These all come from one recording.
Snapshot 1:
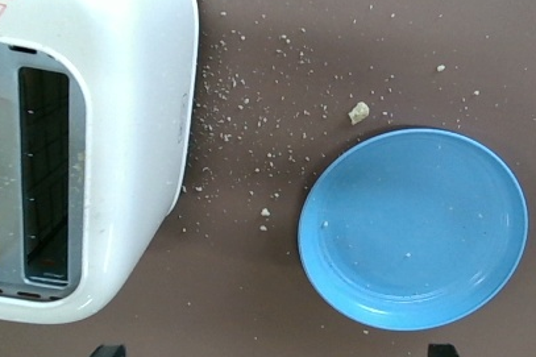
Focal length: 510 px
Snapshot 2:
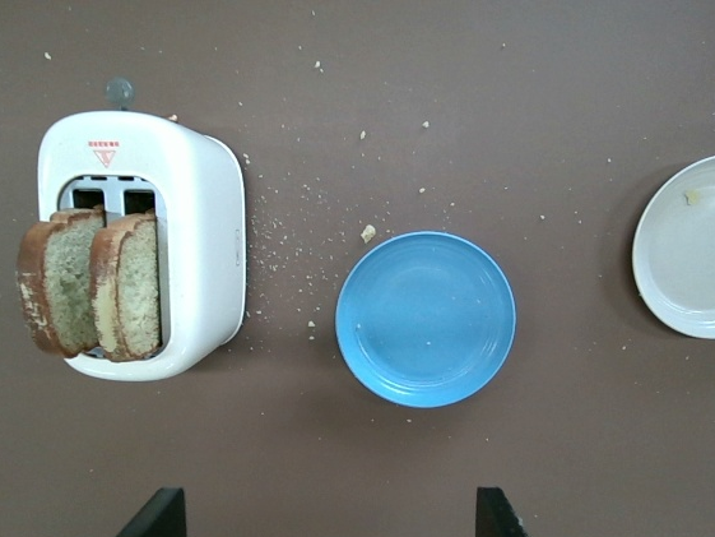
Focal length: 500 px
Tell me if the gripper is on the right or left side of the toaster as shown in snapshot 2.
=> Right.
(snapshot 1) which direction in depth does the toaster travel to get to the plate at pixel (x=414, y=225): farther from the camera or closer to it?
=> Farther.
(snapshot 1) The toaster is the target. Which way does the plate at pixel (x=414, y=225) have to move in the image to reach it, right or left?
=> Left.
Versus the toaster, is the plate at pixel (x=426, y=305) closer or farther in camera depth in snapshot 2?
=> Farther.
